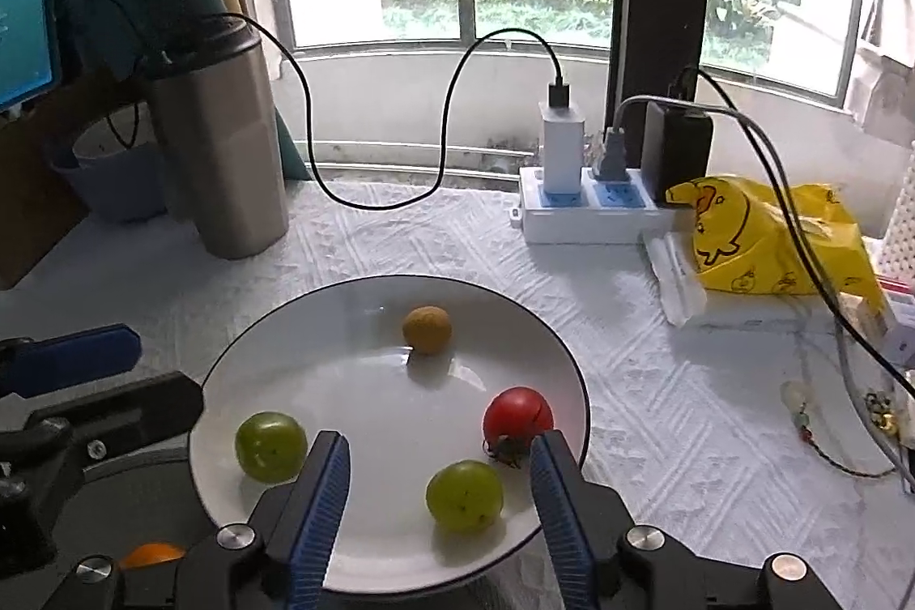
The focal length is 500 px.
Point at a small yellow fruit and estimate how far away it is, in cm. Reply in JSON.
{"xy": [426, 328], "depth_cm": 25.4}
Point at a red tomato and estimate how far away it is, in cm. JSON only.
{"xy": [520, 412], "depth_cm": 19.8}
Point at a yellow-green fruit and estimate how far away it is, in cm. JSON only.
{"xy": [466, 492], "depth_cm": 17.4}
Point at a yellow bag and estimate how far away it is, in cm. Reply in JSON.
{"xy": [745, 252], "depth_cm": 23.8}
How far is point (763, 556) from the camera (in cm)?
16.3
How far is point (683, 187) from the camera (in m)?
0.28
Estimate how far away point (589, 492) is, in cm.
9.2
